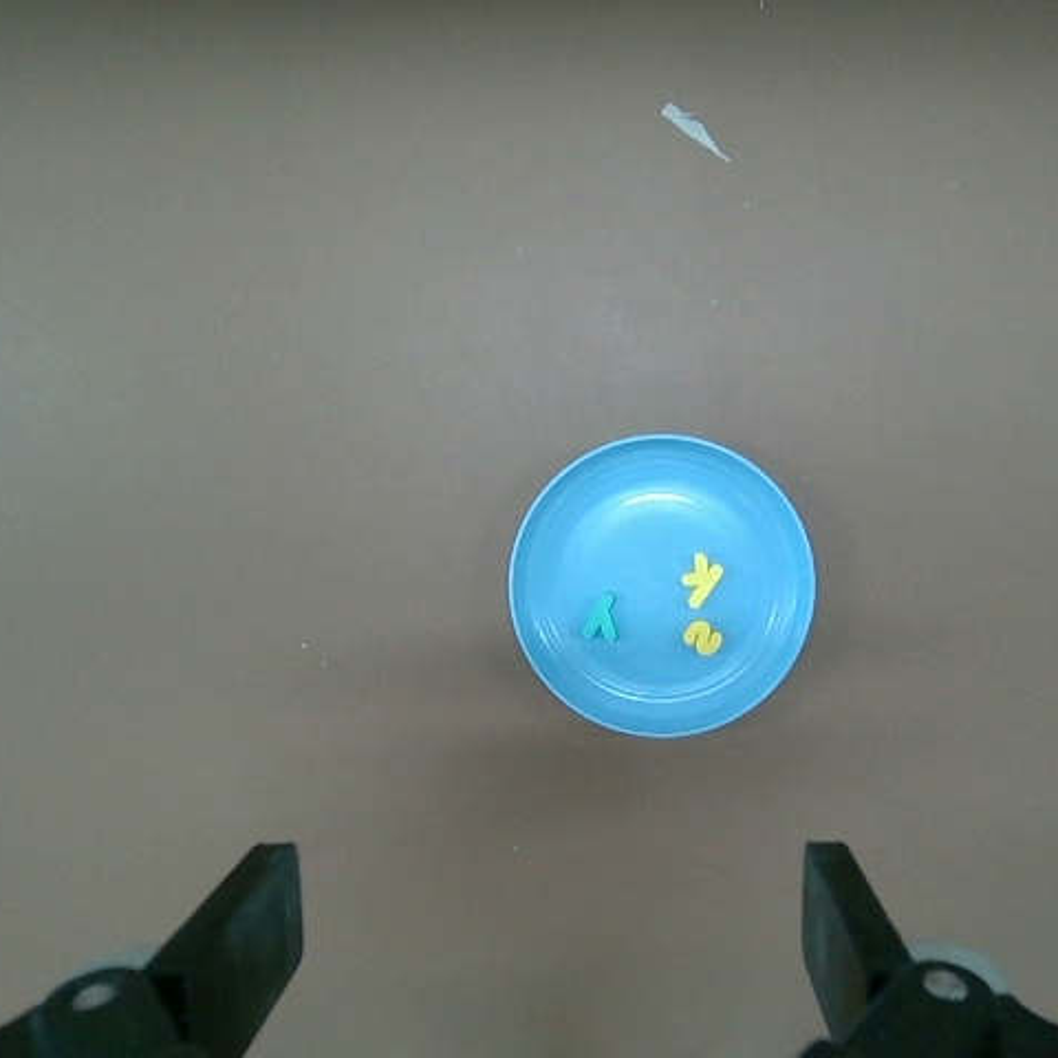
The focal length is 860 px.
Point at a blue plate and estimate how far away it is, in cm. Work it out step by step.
Pixel: (662, 578)
Opposite edges: (510, 585), (814, 585)
Apparent size = 814 - 510 = 304 px
True size ≈ 19.6 cm
Depth = focal length × true size / apparent size = 860 × 19.6 / 304 = 55.4 cm
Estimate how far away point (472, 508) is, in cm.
57.2
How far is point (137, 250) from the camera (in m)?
0.560
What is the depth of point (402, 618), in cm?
58.0
